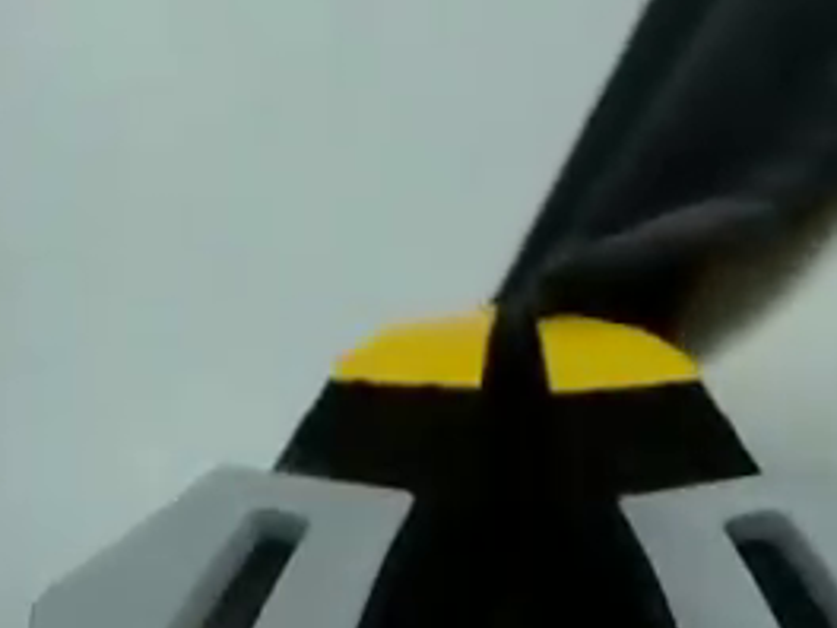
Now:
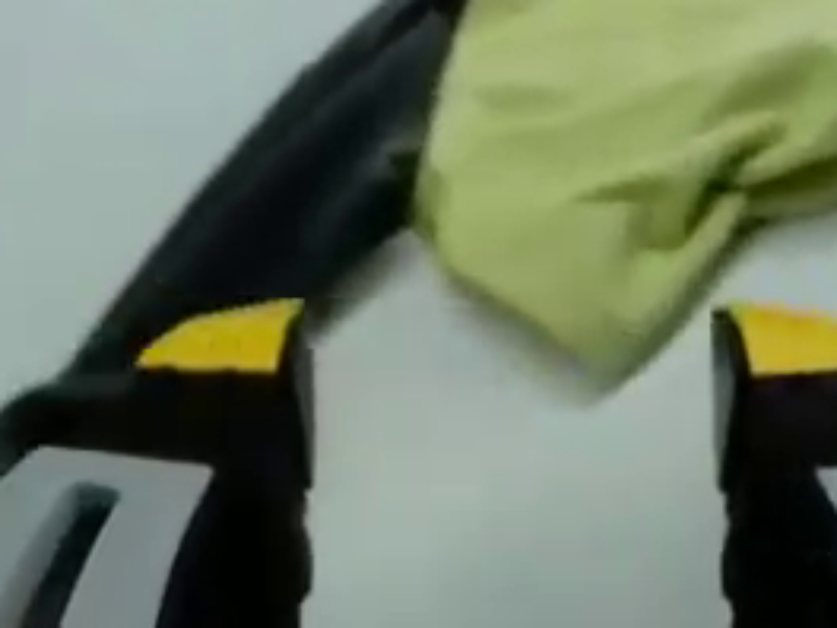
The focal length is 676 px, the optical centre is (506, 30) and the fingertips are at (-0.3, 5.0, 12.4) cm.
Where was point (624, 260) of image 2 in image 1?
out of view
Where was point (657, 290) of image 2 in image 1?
out of view
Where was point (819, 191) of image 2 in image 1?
out of view
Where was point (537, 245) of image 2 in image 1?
out of view
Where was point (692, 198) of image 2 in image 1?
out of view
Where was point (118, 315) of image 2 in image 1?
[617, 142]
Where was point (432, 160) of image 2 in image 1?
out of view
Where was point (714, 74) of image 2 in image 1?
out of view
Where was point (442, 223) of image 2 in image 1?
out of view
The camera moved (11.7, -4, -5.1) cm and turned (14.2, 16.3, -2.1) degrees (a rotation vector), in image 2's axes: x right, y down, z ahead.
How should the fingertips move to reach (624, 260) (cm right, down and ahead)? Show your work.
Match in image 1: out of view, so can't triangulate
Estimated depth ≈ 19.0 cm
Right of the camera ≈ 3.5 cm
Down from the camera ≈ 6.8 cm
From the fingertips = (right, down, depth) - fingertips = (3.5, 6.8, 19.0) - (-0.3, 5.0, 12.4) = (3.8, 1.8, 6.6) cm
Would the fingertips close on that exact spot? no
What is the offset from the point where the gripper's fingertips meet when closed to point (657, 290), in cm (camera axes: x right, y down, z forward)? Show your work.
Match in image 1: out of view, so can't triangulate
Estimated depth ≈ 18.6 cm
Right of the camera ≈ 4.5 cm
Down from the camera ≈ 7.7 cm
From the fingertips = (right, down, depth) - fingertips = (4.5, 7.7, 18.6) - (-0.3, 5.0, 12.4) = (4.8, 2.7, 6.2) cm
Would the fingertips close on that exact spot? no
